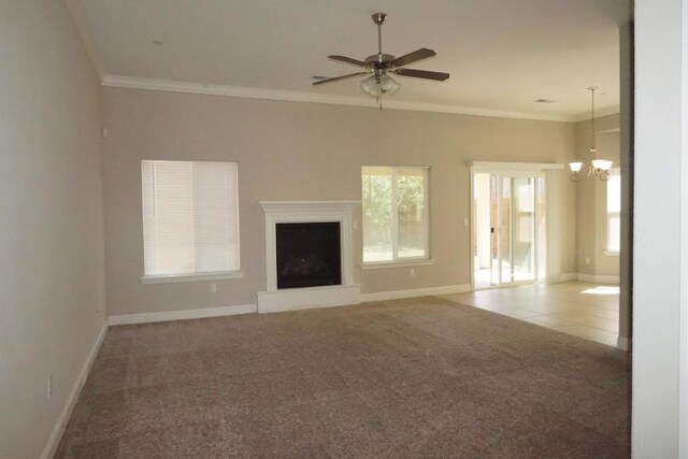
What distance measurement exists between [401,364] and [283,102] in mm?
4170

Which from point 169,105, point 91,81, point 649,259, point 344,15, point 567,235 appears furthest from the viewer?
point 567,235

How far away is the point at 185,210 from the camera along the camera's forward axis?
6102 mm

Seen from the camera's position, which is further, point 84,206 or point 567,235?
point 567,235

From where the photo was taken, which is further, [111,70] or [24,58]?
[111,70]

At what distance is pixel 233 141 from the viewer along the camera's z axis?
6.29 meters

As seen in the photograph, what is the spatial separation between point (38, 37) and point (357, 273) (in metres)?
5.17

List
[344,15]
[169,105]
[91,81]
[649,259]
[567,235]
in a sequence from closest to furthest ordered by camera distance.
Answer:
[649,259] → [344,15] → [91,81] → [169,105] → [567,235]

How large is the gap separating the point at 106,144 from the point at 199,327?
2.54 meters

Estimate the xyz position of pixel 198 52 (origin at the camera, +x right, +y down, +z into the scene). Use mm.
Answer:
(-1562, -1902, 4875)

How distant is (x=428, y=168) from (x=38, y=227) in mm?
6046

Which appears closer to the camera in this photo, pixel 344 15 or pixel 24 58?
pixel 24 58

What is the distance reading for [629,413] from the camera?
308 cm

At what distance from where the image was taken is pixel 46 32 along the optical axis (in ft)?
9.48

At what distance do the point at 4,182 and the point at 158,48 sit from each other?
322 centimetres

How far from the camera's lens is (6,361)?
2.00m

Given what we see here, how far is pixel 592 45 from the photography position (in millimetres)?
4961

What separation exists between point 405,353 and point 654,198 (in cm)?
383

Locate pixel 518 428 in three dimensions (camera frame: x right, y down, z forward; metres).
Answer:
(1.11, 1.26, 2.88)

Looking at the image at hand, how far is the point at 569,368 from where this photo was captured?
13.0 feet

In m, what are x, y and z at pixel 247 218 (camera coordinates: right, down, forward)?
(-1.35, -0.15, 6.37)

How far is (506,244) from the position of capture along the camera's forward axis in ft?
28.3

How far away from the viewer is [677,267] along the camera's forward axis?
829mm
